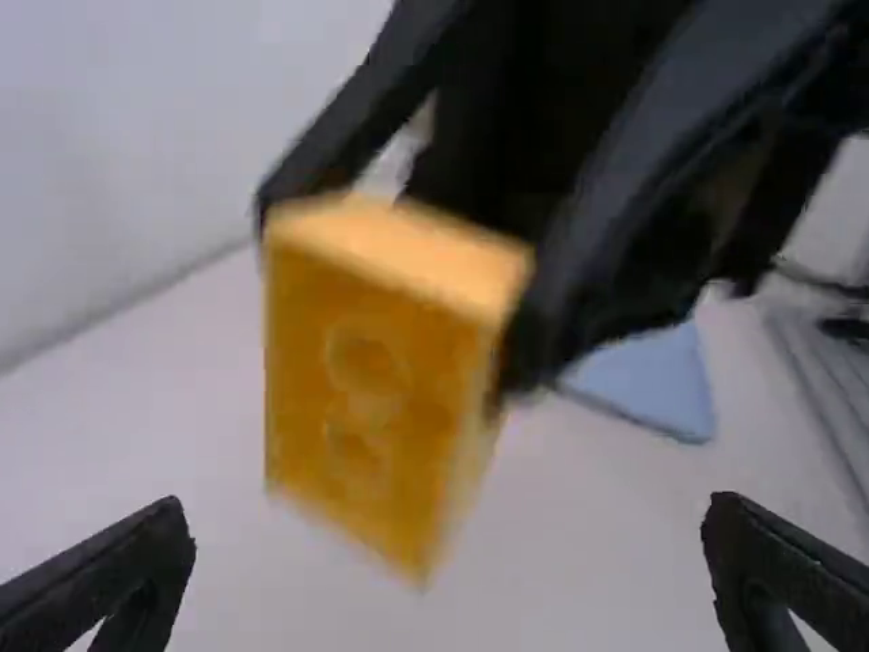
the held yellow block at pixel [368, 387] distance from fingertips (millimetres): 44
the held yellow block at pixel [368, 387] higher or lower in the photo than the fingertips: higher
